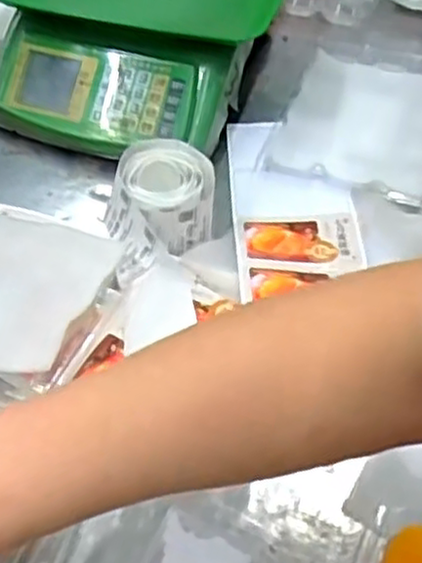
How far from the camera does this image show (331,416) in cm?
32.6

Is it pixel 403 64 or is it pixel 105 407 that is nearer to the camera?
pixel 105 407

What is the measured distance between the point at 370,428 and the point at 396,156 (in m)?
0.406

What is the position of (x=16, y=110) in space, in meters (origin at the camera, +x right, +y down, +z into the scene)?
(-0.193, -0.169, 0.697)

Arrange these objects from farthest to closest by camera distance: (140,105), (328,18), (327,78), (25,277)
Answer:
1. (328,18)
2. (327,78)
3. (140,105)
4. (25,277)

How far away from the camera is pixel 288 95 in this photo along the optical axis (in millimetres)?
755

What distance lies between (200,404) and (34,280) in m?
0.266

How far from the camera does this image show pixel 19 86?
2.261ft

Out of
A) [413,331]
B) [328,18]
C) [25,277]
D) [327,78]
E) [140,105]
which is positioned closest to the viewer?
[413,331]

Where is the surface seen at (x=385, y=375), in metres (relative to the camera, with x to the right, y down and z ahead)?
(0.075, 0.040, 0.320)

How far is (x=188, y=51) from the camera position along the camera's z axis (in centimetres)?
67.3

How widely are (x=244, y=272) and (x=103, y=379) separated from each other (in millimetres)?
281

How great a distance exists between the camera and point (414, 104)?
2.464ft

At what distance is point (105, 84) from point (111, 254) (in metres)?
0.197

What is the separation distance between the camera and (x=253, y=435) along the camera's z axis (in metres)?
0.325

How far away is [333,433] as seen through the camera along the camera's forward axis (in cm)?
33.0

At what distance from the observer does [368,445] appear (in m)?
0.343

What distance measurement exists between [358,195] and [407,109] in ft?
0.504

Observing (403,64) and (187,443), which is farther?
(403,64)

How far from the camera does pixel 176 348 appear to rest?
0.335m

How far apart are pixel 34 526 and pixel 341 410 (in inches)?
5.54

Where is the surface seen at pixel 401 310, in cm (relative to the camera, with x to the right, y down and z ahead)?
(8.4, 1.2, 32.3)
